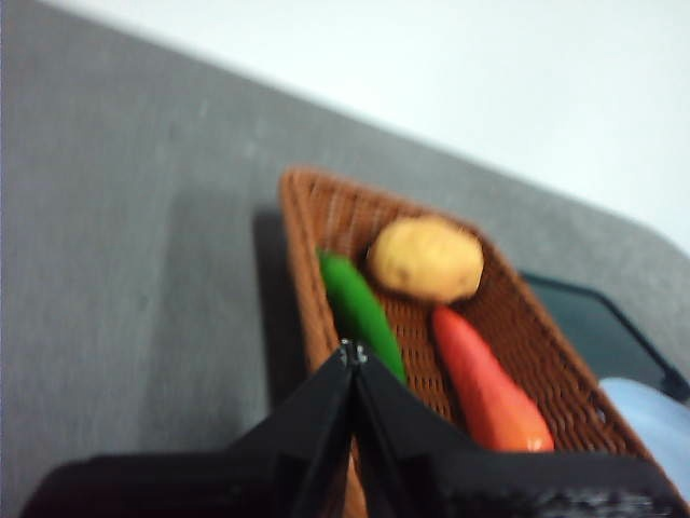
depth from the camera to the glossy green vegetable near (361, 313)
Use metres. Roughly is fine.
about 0.29 metres

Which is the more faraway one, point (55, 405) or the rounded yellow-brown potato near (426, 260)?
the rounded yellow-brown potato near (426, 260)

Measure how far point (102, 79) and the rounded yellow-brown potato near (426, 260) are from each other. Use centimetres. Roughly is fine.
about 36 centimetres

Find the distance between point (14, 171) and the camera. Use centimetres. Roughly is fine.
about 31 centimetres

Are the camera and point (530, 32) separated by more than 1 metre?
no

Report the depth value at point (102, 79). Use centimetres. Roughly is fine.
about 46 centimetres

